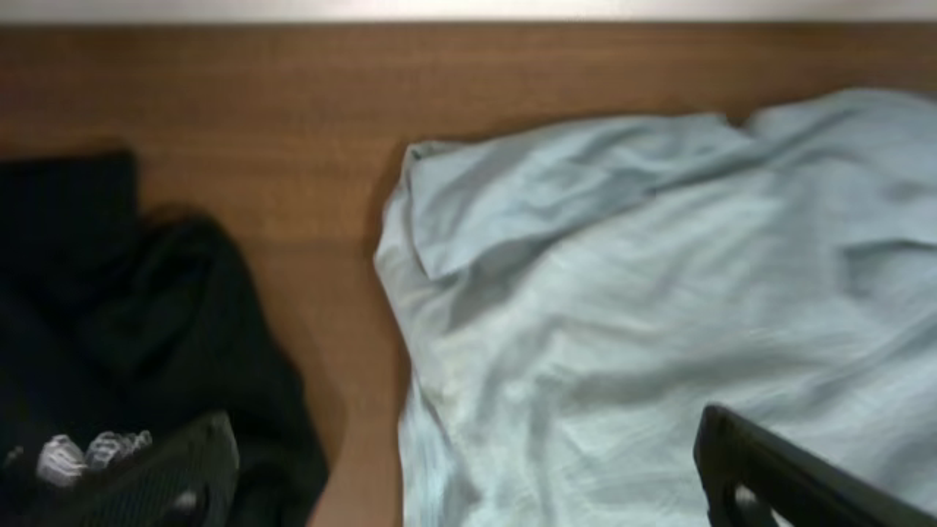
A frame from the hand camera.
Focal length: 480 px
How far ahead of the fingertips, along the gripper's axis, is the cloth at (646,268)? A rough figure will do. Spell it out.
twenty-one centimetres
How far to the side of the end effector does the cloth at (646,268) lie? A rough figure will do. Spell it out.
twelve centimetres right
